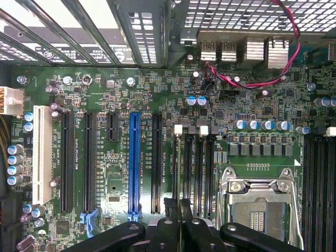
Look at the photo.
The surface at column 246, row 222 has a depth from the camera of 19.2 cm.
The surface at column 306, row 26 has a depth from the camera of 14.9 cm.
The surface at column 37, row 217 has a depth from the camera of 19.0 cm.
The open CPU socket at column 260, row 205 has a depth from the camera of 19.2 cm.
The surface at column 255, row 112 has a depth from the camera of 19.4 cm.
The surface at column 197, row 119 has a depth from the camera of 19.1 cm.
